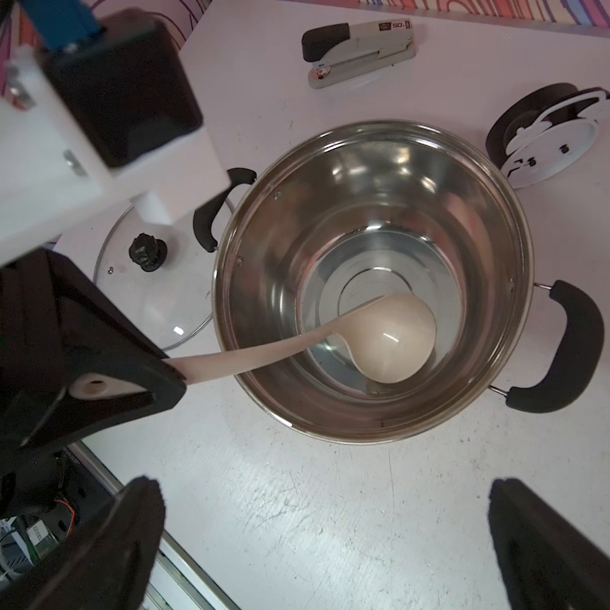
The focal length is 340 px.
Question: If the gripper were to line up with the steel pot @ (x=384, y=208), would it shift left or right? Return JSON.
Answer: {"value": "right"}

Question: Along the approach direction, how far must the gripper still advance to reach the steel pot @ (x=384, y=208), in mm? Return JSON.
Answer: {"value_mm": 321}

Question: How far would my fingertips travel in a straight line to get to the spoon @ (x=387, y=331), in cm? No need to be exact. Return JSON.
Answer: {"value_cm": 25}

